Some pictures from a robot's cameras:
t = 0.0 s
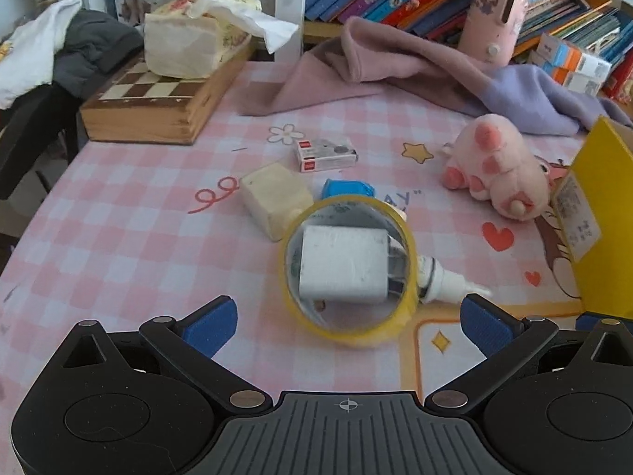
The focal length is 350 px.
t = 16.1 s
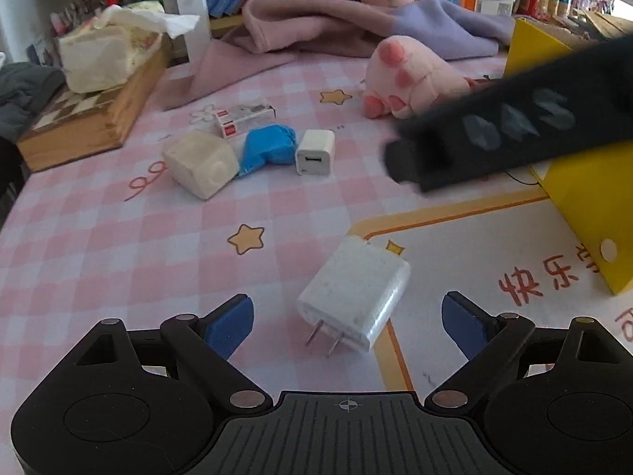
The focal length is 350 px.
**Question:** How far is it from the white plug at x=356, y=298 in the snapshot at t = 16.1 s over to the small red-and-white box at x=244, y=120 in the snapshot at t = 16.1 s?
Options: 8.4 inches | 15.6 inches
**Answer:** 8.4 inches

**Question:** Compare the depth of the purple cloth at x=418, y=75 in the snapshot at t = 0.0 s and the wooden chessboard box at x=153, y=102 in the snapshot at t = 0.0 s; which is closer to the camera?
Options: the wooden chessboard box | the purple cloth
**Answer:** the wooden chessboard box

